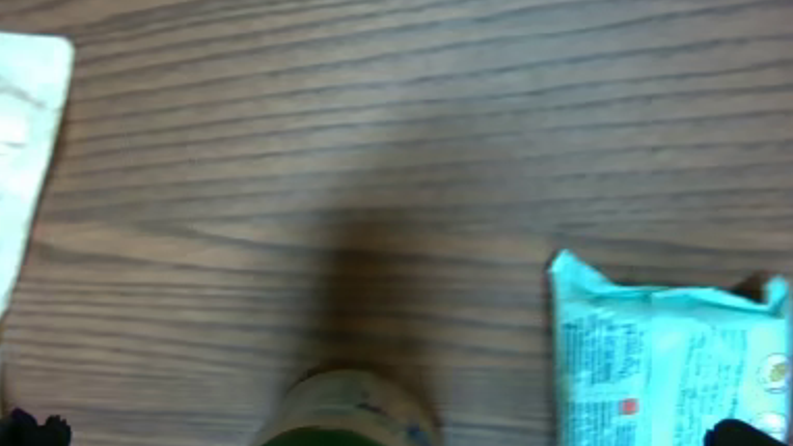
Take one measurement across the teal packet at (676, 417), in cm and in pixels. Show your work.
Actual size ≈ 7.1 cm
Endpoints: (559, 415), (787, 419)
Size in pixels = √((787 − 559)² + (419 − 415)²) = 228 px
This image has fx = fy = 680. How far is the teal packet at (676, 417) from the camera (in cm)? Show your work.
Distance = focal length × actual size ÷ size in pixels = 680 × 7.1 ÷ 228 = 21.2 cm
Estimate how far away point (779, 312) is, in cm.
21.5
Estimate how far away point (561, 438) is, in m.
0.23
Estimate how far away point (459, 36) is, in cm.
24.1
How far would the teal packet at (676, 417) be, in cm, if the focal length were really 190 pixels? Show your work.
Distance = focal length × actual size ÷ size in pixels = 190 × 7.1 ÷ 228 = 5.9 cm
